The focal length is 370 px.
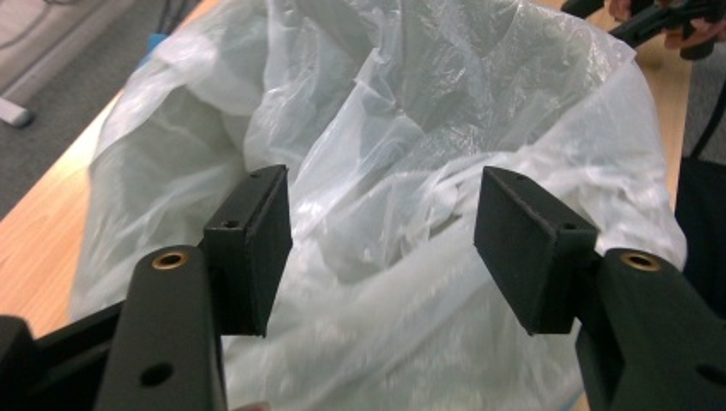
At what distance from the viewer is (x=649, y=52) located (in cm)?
41.2

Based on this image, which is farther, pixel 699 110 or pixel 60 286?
pixel 699 110

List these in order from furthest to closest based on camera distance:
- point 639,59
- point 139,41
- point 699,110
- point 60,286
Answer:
point 139,41, point 699,110, point 639,59, point 60,286

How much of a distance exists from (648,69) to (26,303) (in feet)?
2.192

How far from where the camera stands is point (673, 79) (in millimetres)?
395

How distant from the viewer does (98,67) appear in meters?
1.382

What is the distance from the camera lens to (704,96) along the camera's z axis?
1.096 metres

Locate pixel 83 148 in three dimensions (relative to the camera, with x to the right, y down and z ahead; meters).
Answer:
(-0.315, -0.064, 0.415)

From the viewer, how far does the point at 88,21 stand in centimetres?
150.3

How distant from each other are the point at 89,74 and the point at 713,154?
2.059 meters

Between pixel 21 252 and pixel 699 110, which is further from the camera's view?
pixel 699 110

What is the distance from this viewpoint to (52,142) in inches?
48.71

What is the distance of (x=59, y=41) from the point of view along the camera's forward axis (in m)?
1.460

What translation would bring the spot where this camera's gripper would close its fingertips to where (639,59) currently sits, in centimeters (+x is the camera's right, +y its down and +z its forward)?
(30.2, -15.7, 30.0)

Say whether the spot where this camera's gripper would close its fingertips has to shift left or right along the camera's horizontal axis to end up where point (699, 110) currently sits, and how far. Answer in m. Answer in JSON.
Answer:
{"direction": "right", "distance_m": 0.983}

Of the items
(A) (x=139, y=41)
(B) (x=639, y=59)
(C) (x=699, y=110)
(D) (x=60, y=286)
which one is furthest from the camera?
(A) (x=139, y=41)

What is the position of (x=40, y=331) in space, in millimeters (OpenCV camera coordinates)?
(-286, 112, 327)

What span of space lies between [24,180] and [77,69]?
18.97 inches

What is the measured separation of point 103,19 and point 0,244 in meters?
1.547

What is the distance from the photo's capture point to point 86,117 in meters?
1.278

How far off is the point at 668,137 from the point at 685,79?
8.5 centimetres

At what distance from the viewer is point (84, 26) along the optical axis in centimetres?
149.1

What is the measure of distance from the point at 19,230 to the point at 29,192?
4.4 cm

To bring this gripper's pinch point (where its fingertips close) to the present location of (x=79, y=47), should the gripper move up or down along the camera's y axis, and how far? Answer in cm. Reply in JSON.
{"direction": "up", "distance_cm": 61.4}

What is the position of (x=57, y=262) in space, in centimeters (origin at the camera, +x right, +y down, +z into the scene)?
(-29.5, 5.6, 35.5)

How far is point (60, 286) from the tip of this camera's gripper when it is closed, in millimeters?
380
